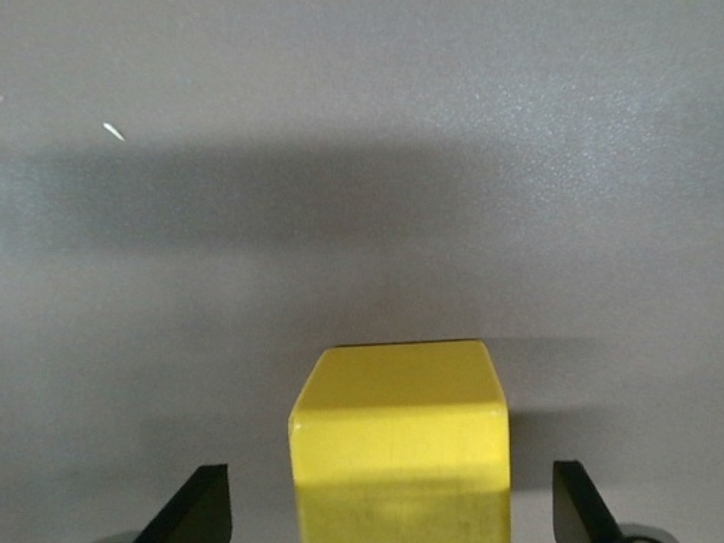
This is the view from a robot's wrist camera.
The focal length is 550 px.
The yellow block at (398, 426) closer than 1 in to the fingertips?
nope

